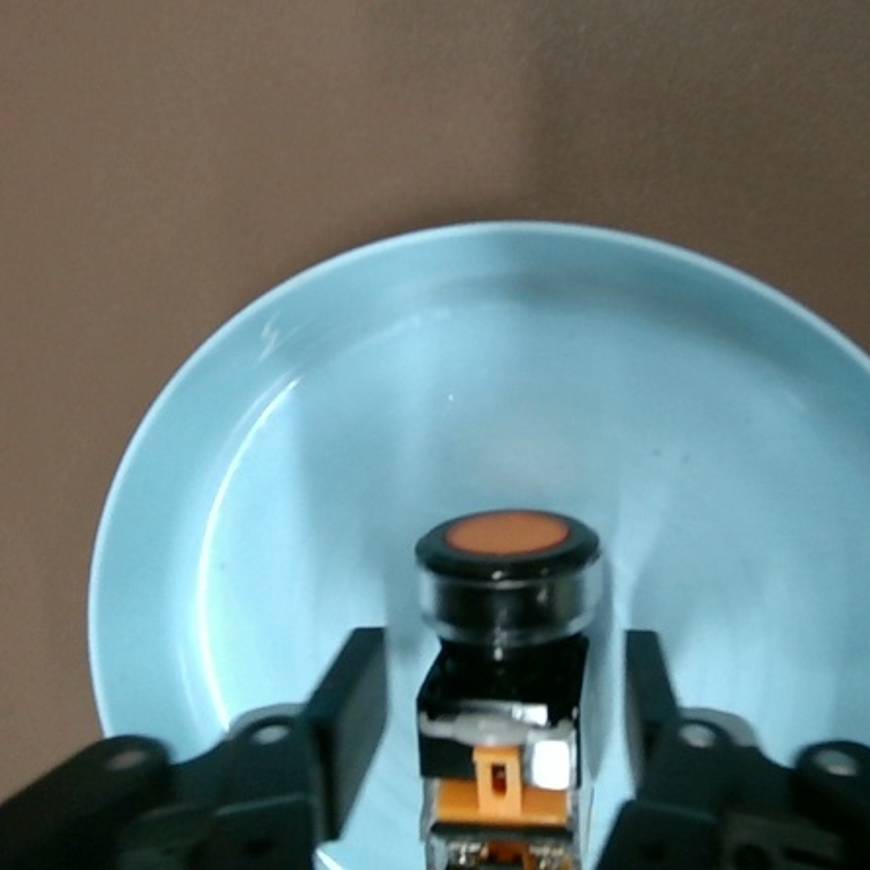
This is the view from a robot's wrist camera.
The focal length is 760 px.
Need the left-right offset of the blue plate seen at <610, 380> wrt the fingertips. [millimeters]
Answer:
22 right
